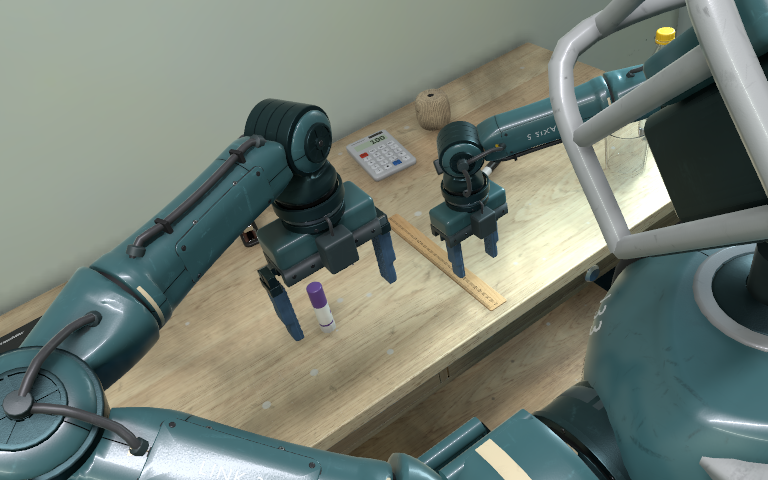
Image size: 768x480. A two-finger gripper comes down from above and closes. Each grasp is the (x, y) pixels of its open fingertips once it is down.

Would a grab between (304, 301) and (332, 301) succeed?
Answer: Yes

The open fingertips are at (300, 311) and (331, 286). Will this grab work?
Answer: Yes

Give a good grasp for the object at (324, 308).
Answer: [[304, 306], [332, 295]]

